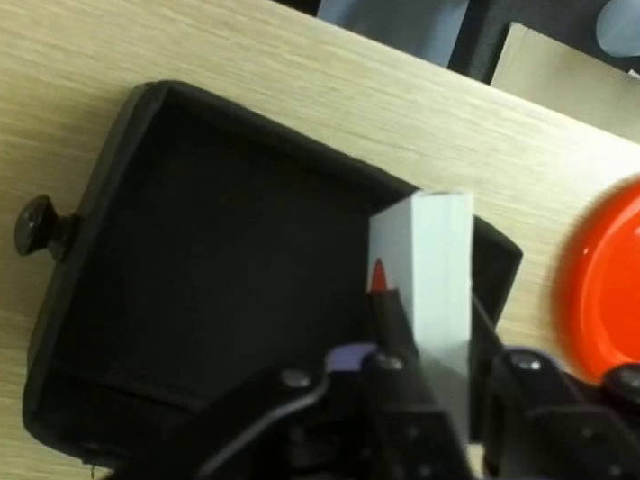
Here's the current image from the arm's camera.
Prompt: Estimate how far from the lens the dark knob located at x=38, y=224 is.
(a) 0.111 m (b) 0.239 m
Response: (b) 0.239 m

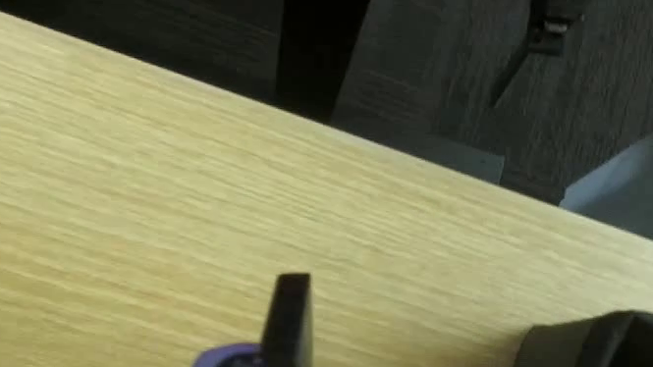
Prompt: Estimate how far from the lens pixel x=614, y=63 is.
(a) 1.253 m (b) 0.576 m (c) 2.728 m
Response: (a) 1.253 m

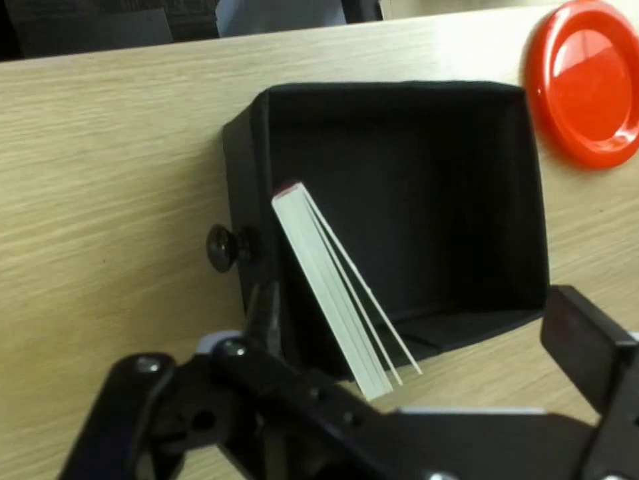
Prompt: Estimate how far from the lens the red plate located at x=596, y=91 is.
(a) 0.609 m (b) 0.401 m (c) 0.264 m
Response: (b) 0.401 m

